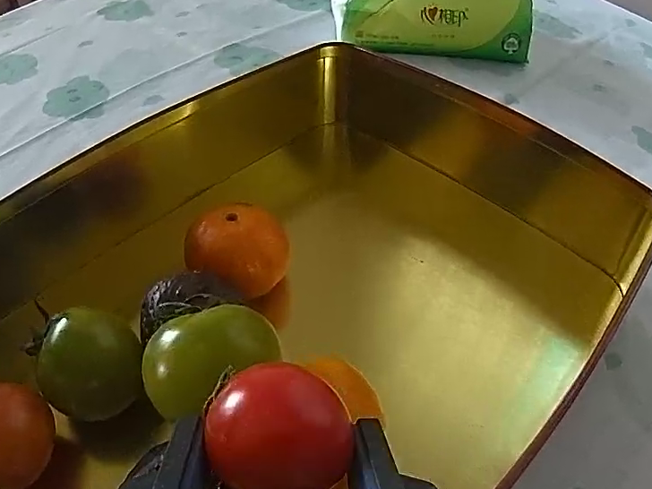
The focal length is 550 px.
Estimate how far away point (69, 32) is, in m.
0.416
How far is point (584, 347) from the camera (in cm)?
18.5
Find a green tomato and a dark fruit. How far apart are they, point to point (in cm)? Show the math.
Green tomato: at (191, 352), depth ≈ 13.4 cm
Dark fruit: at (181, 295), depth ≈ 17.1 cm
Offset in the image plane ≈ 1.6 cm
Depth offset = 17.1 - 13.4 = 3.7 cm
Straight-line distance = √(offset in the image plane² + depth offset²) = √(1.6² + 3.7²) = 4.0 cm
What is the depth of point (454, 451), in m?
0.164
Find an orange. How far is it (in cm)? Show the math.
Location: (240, 243)
Edge pixels: (193, 222), (286, 269)
Size in pixels = √((286 - 193)² + (269 - 222)²) = 104 px
Real size ≈ 3.7 cm
Distance from the camera = focal length × real size / size in pixels = 550 × 3.7 / 104 = 19.6 cm
